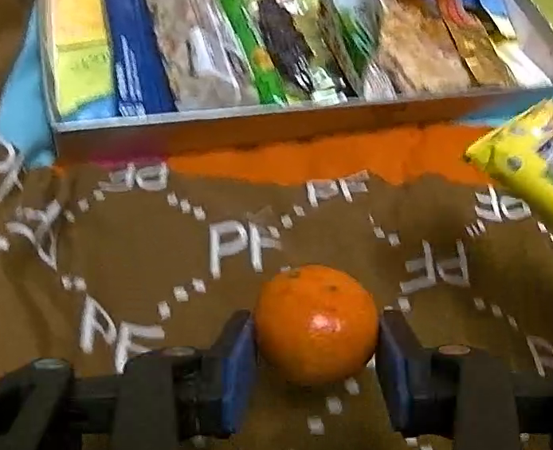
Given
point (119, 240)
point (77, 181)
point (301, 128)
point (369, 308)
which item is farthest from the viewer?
point (301, 128)

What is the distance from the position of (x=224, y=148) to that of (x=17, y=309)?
15.3 centimetres

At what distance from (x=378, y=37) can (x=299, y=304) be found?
0.655ft

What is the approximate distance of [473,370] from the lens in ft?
0.31

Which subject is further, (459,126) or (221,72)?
(459,126)

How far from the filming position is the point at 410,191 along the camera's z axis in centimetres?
29.3

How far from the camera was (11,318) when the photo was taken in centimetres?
18.7

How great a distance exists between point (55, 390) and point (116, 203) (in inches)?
7.01

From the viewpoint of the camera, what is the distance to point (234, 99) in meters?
0.30

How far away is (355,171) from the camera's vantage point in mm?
310

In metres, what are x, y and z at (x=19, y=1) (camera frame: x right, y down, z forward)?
(-0.148, -0.124, 0.297)

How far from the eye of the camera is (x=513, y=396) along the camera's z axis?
83mm

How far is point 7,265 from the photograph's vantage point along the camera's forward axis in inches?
7.78

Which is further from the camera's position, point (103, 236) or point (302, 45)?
point (302, 45)

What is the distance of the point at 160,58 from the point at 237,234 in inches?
5.30

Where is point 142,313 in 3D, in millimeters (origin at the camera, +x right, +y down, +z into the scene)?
(-49, 32, 210)

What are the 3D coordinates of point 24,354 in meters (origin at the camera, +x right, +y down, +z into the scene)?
(-0.085, 0.044, 0.183)

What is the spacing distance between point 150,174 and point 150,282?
7.6 cm

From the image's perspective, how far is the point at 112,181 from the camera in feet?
0.90

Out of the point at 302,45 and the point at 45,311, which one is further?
the point at 302,45

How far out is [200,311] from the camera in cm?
21.1

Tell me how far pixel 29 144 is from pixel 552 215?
223 mm

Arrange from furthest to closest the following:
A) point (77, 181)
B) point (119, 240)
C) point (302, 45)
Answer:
point (302, 45)
point (77, 181)
point (119, 240)
